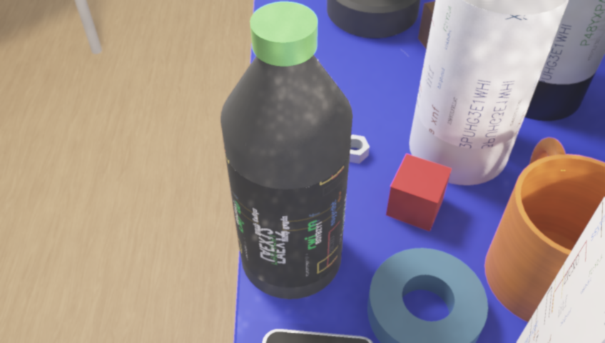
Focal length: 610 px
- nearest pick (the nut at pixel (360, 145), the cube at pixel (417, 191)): cube
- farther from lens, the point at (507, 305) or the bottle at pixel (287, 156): point at (507, 305)
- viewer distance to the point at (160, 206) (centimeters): 134.1
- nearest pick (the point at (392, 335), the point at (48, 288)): point at (392, 335)
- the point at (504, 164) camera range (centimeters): 45.8
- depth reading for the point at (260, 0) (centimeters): 61.0
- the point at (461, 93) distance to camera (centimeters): 39.3
